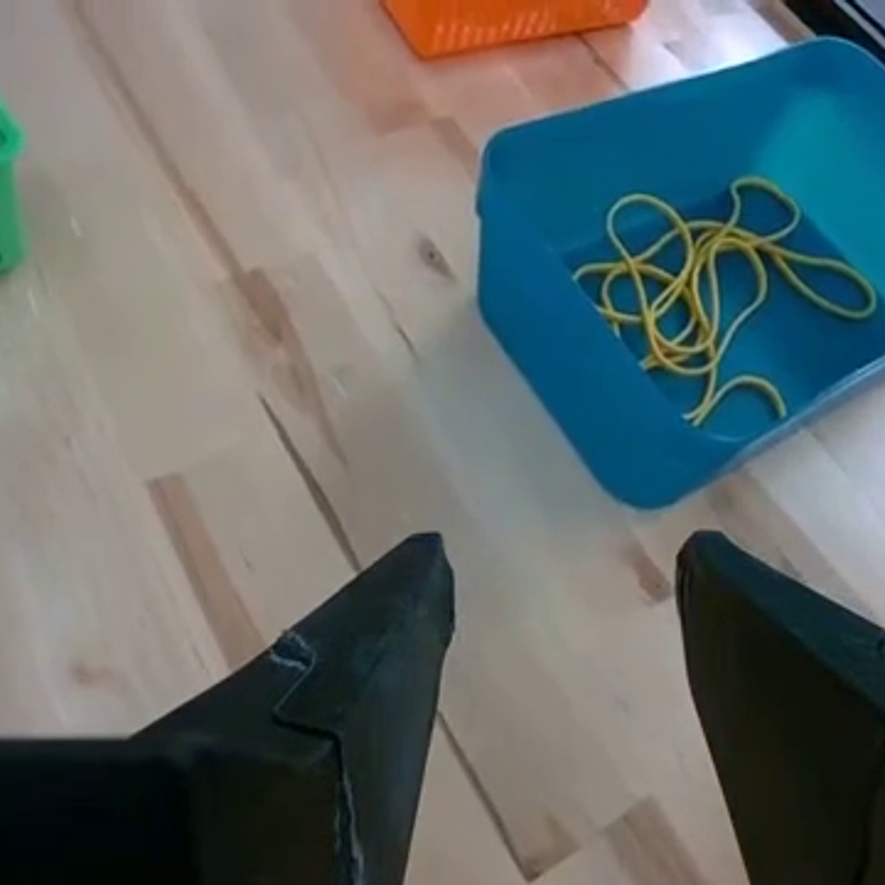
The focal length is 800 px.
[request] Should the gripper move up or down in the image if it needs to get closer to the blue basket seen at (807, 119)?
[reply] Up
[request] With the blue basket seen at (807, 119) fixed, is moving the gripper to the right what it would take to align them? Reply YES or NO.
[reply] YES
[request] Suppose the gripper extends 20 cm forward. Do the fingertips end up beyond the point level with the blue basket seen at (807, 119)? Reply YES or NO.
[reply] NO
